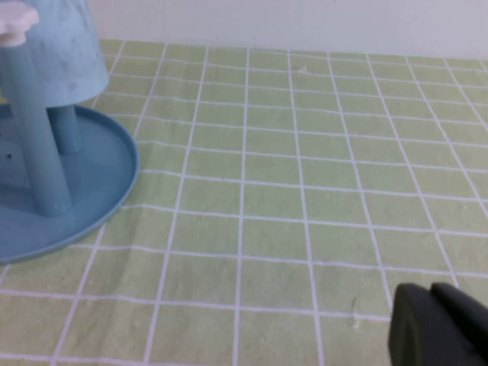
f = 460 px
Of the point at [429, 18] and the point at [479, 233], the point at [429, 18] is higher.
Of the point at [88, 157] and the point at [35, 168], the point at [88, 157] is lower.
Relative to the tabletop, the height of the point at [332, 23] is 3.4 centimetres.
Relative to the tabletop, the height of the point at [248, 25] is 2.4 centimetres.
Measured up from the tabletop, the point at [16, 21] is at 14.0 centimetres.
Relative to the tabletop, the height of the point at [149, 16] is 2.7 centimetres.
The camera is 24.1 centimetres above the tabletop.
